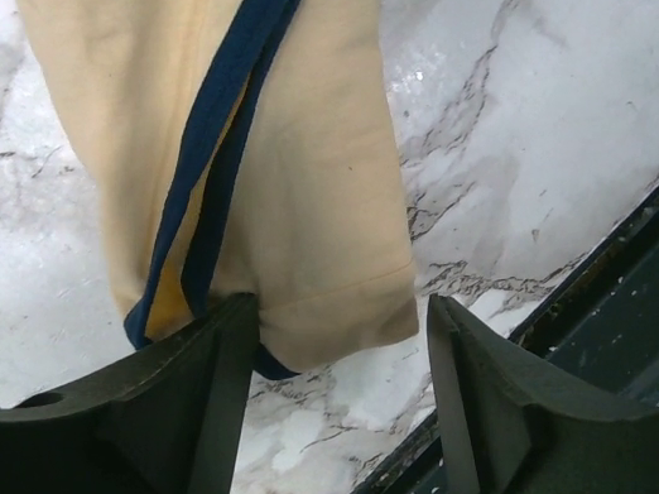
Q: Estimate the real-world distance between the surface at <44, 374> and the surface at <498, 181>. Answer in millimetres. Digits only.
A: 152
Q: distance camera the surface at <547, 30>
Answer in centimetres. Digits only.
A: 14.6
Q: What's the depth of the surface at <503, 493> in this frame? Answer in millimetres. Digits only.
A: 77
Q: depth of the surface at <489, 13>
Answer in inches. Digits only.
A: 5.5
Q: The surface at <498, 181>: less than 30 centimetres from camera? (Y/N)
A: Y.
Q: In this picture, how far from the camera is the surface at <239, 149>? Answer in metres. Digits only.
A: 0.135
